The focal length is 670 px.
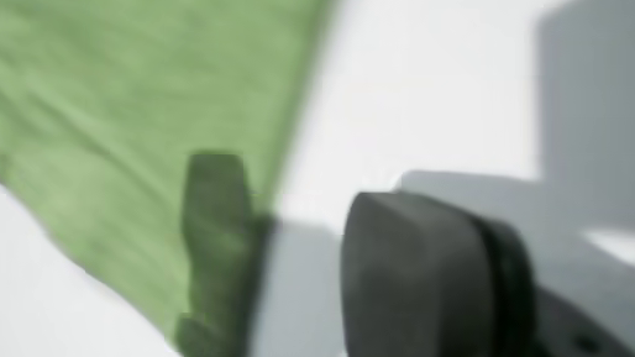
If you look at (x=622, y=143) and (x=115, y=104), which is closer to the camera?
(x=622, y=143)

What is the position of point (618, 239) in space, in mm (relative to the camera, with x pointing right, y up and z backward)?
(47, -11, -119)

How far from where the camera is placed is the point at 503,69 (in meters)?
0.126

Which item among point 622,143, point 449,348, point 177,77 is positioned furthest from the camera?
point 177,77

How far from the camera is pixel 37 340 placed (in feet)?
0.773

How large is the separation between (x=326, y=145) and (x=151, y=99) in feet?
0.188

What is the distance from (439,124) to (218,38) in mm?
58

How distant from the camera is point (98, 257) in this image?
0.205m

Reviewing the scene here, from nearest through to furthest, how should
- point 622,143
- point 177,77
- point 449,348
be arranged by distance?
point 449,348, point 622,143, point 177,77

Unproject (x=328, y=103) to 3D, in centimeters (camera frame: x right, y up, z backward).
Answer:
(0.1, 1.5, -14.7)

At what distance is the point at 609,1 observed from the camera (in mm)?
116

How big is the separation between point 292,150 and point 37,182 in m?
0.109

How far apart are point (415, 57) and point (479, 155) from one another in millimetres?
22

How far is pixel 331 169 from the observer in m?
0.149

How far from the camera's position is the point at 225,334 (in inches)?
6.90

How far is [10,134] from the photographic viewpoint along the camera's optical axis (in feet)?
0.734

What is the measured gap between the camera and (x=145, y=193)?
0.614ft

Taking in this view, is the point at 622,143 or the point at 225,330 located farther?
the point at 225,330

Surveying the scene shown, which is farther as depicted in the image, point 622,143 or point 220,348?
point 220,348

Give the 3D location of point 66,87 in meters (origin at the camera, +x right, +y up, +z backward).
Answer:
(-0.077, 0.029, -0.202)

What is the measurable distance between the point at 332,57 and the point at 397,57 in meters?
0.014

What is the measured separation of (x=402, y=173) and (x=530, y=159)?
2.4 centimetres

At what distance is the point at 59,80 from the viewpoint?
7.98 inches
